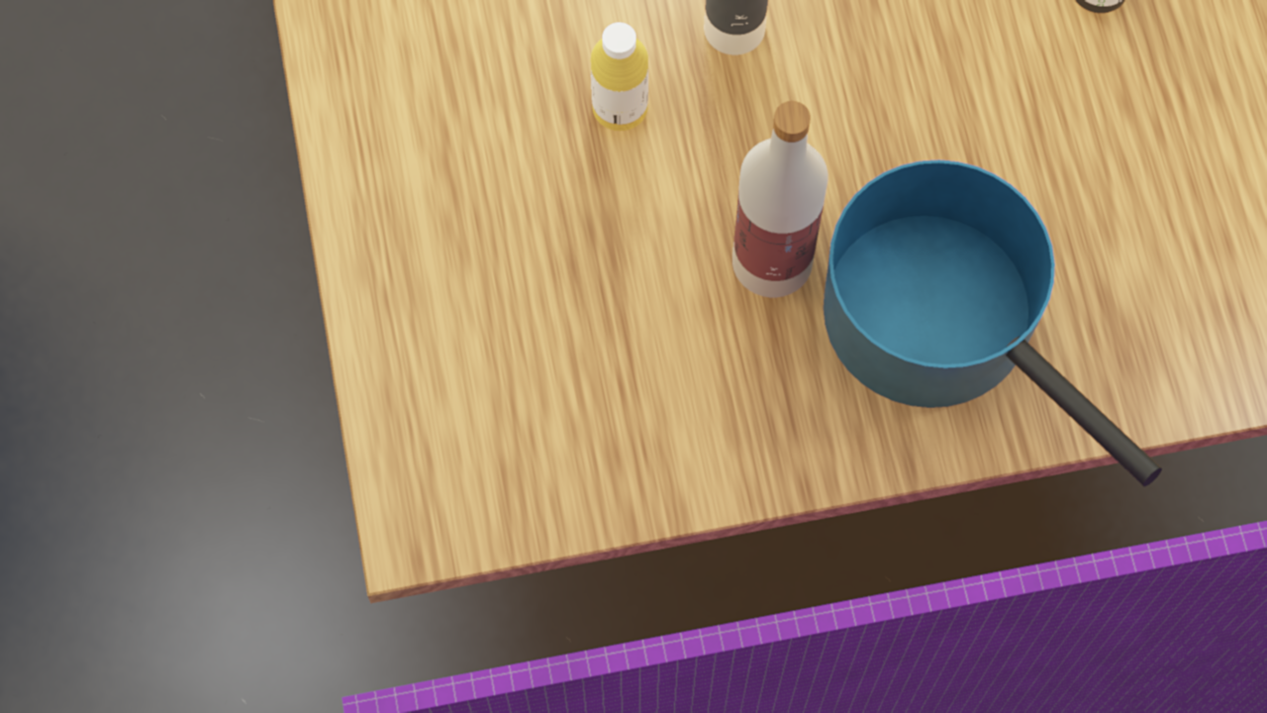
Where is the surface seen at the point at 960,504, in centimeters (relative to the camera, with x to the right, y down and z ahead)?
(38.7, 17.5, 276.5)

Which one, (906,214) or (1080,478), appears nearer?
(906,214)

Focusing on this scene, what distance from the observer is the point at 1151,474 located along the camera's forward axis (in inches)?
77.65

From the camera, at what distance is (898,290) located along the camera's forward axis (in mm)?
2180

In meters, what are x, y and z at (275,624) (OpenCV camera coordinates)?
(-0.416, 0.311, 2.715)

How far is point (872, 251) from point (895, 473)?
21.9cm

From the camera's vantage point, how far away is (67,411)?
280.7cm

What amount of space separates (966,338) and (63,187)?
1.278 metres

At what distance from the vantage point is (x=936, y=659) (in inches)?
76.05

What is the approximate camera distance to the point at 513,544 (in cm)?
209.9

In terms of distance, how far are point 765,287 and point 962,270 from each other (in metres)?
0.188

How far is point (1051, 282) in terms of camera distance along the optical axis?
6.768ft

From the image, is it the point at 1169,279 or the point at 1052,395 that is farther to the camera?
the point at 1169,279

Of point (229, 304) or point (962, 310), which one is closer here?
point (962, 310)

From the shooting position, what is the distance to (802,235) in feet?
6.750

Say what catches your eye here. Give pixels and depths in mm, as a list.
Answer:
- bottle [779, 207]: 2001 mm

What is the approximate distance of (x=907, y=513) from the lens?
276.1 centimetres

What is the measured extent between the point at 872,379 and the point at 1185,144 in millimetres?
400
